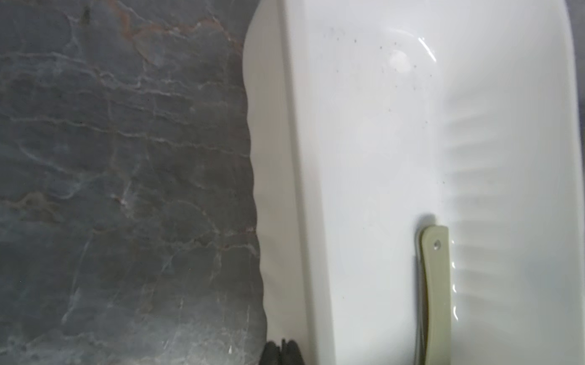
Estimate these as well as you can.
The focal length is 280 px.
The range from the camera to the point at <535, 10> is 15 centimetres.
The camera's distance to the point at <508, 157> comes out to 17 centimetres.
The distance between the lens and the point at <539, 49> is 15 centimetres.
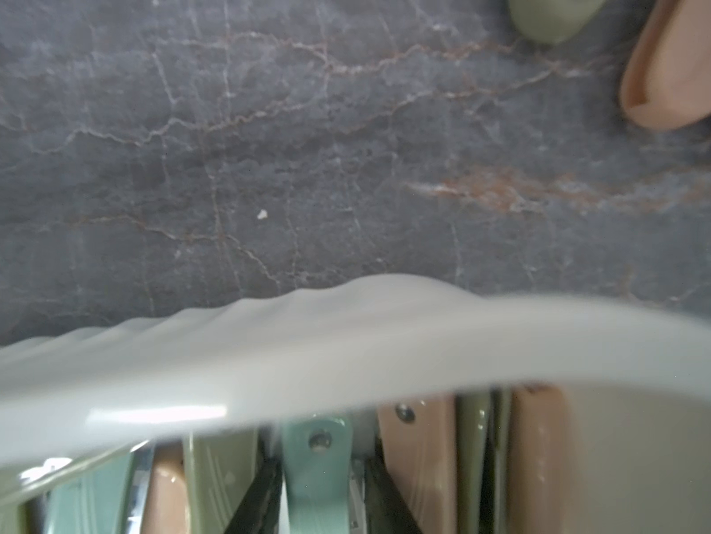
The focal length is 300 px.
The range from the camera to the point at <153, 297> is 9 centimetres.
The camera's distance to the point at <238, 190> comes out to 8 centimetres.
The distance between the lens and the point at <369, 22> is 8 centimetres.
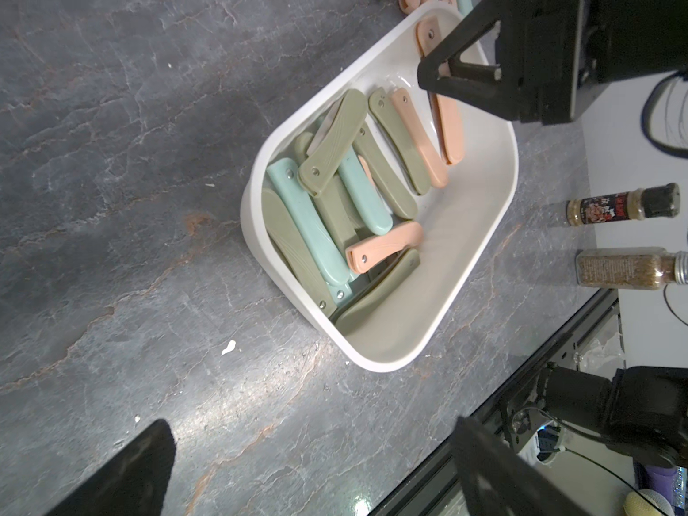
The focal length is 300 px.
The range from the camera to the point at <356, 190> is 23 centimetres.
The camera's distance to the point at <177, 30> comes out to 18 centimetres.
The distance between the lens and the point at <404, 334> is 22 centimetres.
